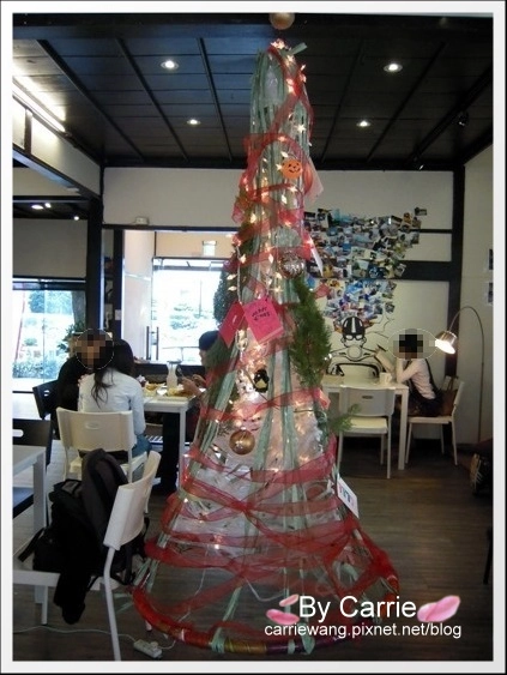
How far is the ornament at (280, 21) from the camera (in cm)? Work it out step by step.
Endpoints: (269, 19), (294, 19)
True size ≈ 12.2 cm
Apparent size = 294 − 269 = 25 px
Focal length ≈ 550 px
Distance from the camera = focal length × true size / apparent size = 550 × 12.2 / 25 = 268.4 cm
